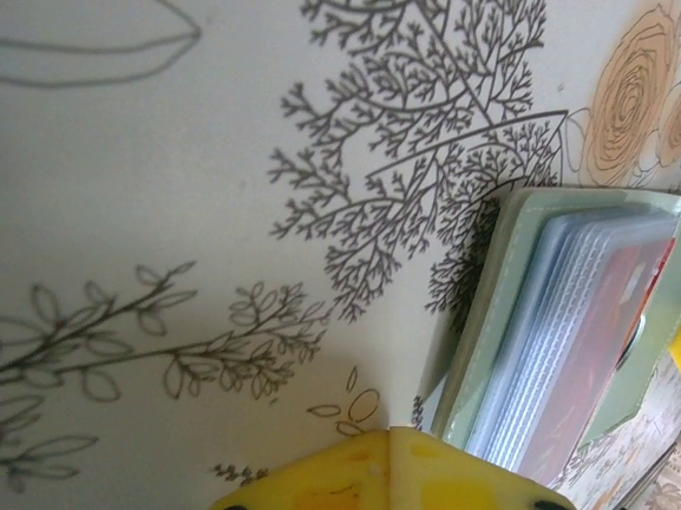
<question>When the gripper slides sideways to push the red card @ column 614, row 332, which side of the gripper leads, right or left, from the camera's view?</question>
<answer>right</answer>
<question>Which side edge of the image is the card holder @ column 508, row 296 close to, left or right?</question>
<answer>right</answer>
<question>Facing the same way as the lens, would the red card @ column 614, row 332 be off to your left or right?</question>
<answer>right</answer>
